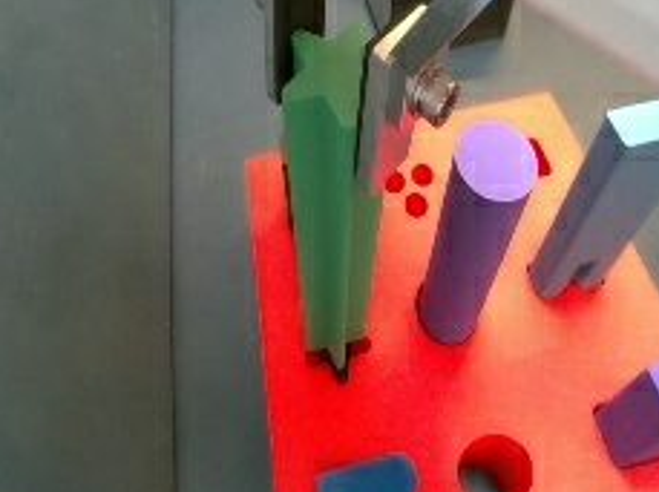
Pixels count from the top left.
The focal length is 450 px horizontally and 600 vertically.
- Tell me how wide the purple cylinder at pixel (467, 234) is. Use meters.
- 0.030m
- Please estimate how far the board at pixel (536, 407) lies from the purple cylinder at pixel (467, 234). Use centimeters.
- 9.8cm
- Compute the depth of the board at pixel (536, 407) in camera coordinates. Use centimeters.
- 23.5cm
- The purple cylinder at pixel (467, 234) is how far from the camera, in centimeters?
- 19.1cm
